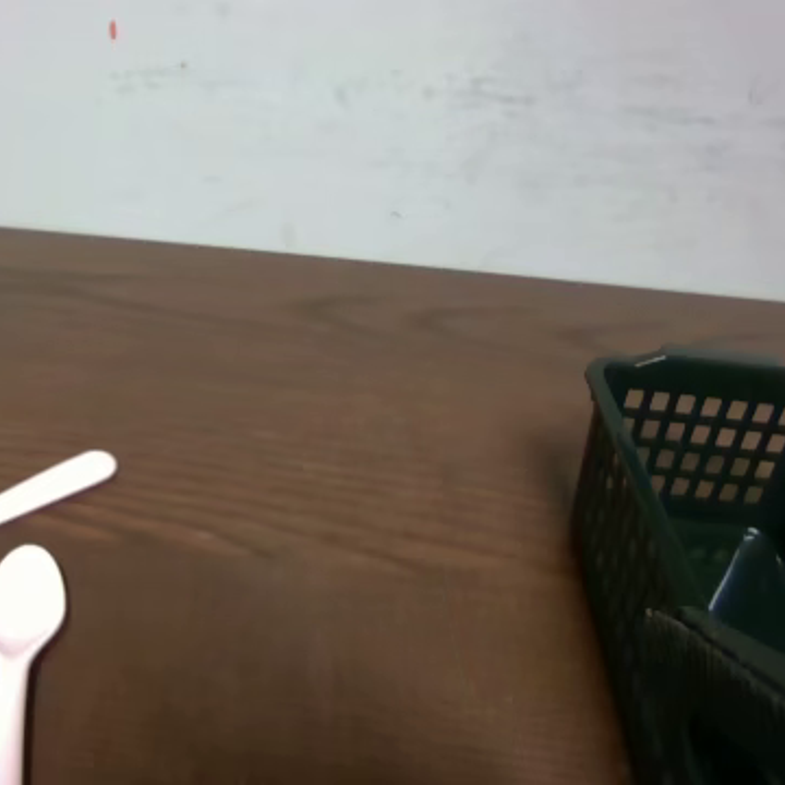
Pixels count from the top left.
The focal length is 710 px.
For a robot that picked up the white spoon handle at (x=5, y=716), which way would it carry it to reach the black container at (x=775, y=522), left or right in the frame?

right

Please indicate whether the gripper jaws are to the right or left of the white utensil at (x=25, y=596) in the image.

right

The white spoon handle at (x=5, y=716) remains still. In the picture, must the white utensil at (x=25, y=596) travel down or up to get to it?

down

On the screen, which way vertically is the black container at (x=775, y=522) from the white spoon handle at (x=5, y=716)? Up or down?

up

